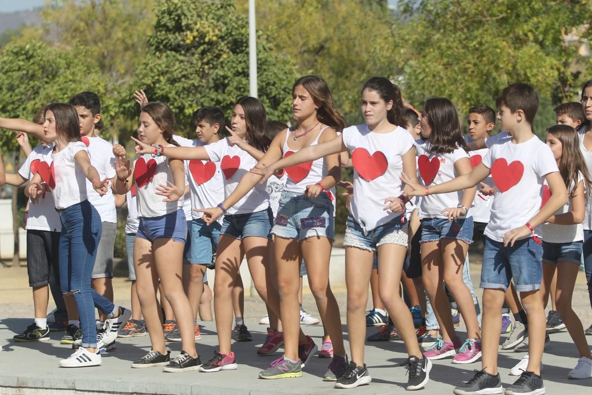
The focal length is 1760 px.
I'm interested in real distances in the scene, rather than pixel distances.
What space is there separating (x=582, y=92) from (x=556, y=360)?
2.04 meters

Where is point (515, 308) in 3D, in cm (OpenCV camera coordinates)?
(185, 94, 1489)

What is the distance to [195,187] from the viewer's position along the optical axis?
51.8 ft

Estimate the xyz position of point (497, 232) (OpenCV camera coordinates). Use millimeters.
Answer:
(1227, 215, 10742)

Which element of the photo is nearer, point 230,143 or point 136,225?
point 230,143

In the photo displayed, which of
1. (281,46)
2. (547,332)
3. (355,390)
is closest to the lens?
(355,390)

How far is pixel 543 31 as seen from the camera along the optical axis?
31750mm

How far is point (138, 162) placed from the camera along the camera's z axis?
13094 mm

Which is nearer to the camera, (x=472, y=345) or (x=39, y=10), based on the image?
(x=472, y=345)

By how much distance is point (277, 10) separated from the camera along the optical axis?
5747 centimetres

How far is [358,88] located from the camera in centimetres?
5519

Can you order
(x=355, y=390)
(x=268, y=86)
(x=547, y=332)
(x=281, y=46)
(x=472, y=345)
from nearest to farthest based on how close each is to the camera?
(x=355, y=390), (x=472, y=345), (x=547, y=332), (x=268, y=86), (x=281, y=46)

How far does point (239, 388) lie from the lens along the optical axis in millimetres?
11156

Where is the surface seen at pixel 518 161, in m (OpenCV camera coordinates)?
(1.33, -0.21, 10.59)

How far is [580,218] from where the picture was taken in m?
11.7

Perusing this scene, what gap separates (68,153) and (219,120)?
2695mm

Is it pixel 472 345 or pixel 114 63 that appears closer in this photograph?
pixel 472 345

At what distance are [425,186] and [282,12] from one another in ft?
150

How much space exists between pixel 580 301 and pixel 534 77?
27.5 ft

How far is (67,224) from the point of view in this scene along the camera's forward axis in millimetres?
13523

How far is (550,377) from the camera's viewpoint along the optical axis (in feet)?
38.4

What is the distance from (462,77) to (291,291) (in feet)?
70.1

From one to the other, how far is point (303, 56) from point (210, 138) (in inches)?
1685
